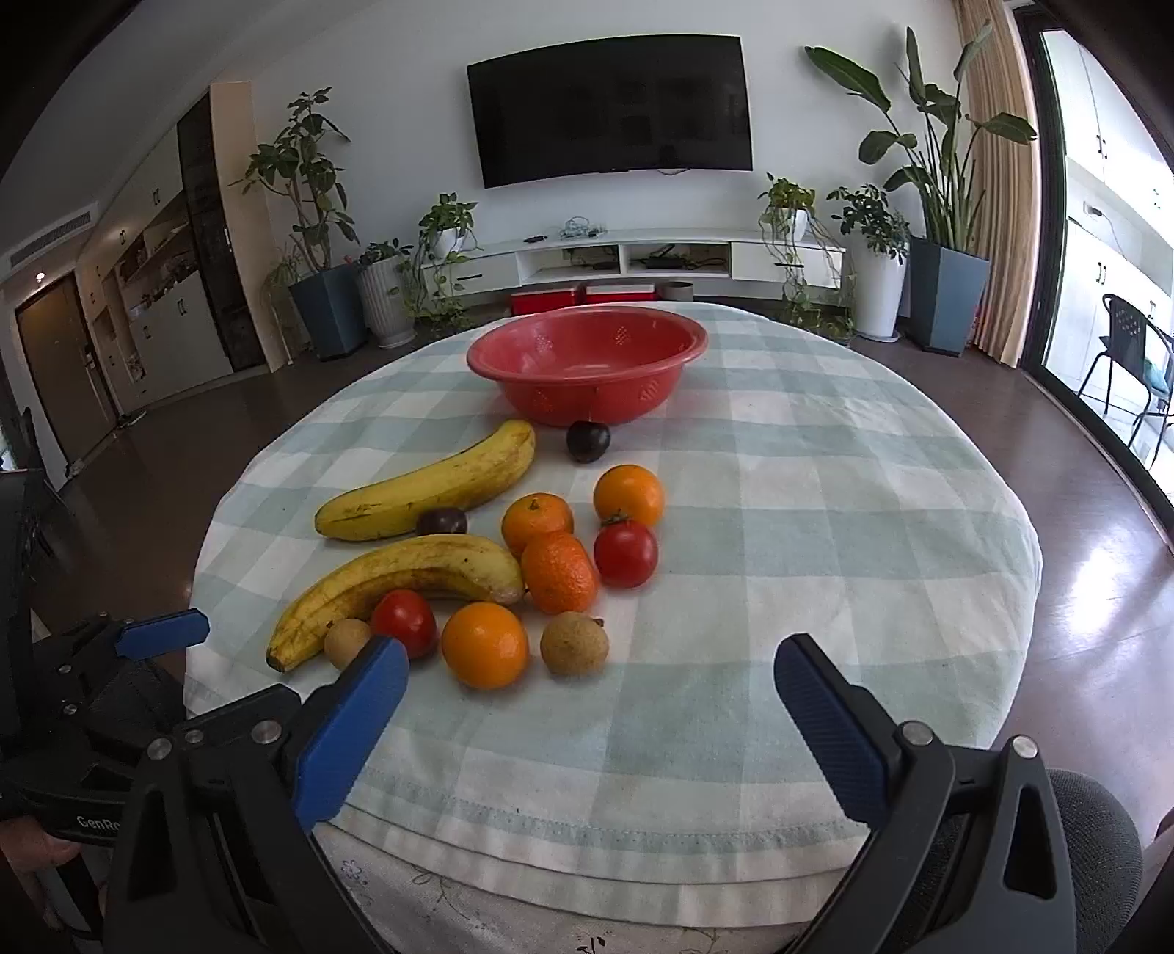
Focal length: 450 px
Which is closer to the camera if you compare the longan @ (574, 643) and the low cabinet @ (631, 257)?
longan
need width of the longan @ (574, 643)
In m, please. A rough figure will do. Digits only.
0.03
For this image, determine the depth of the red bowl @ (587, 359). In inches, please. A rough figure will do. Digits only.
17
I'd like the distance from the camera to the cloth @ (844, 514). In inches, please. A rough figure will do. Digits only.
9
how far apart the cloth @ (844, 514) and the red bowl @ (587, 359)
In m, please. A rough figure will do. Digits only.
0.28
